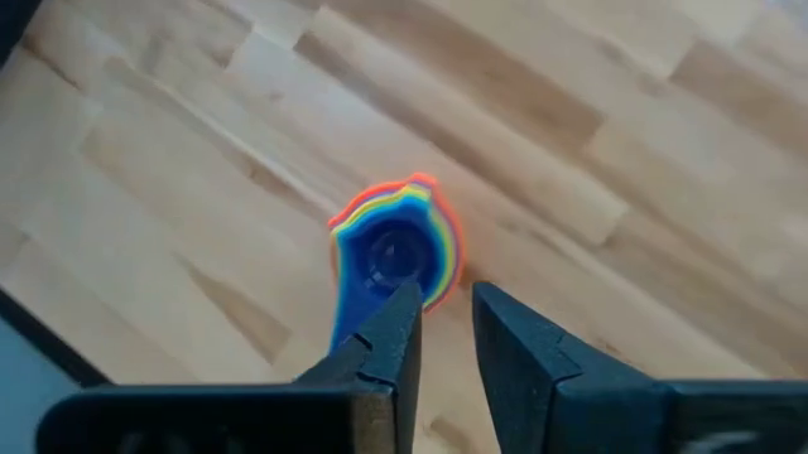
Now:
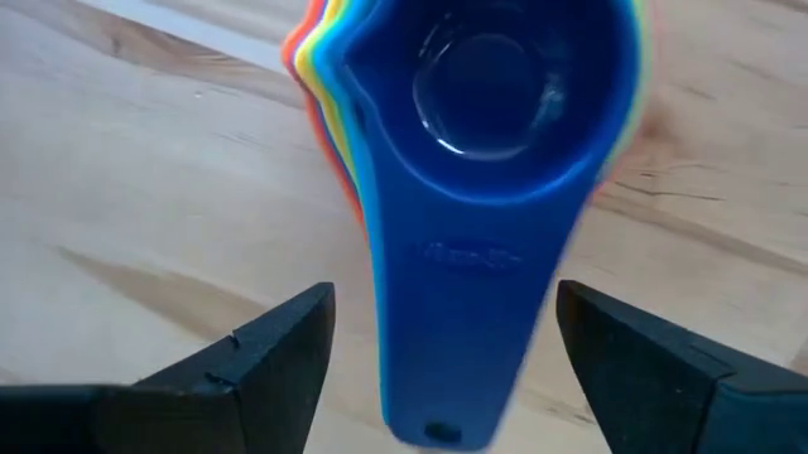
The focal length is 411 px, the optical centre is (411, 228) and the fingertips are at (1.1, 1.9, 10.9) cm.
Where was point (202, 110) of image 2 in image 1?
[280, 215]
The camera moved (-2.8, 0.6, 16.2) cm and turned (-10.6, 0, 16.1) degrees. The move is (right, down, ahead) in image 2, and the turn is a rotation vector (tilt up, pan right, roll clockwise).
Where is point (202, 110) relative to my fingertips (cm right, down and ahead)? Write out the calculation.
Same point in image 1: (280, 215)
Lens distortion: small
Without the rotation = (280, 215) rotated by (10.6, 0, -16.1) degrees = (269, 176)
Shift in x = 269 - 202 = 67 px
Pixels from centre = 269 - 411 = -142 px
Depth = (focal length * move right - pixels from centre * move ahead) / shift = (411 * (-2.8) - (-142) * 16.2) / 67 = (-1150.8 - (-2300.4)) / 67 = 1149.6 / 67 = 17.2 cm
Right of the camera = (x - centre x) * depth / focal length = (202 - 411) * 17.2 / 411 = -8.7 cm
Down from the camera = (y - centre y) * depth / focal length = (110 - 228) * 17.2 / 411 = -4.9 cm
From the fingertips = (right, down, depth) - fingertips = (-8.7, -4.9, 17.2) - (1.1, 1.9, 10.9) = (-9.8, -6.8, 6.3) cm
Is that point where the fingertips would close? no
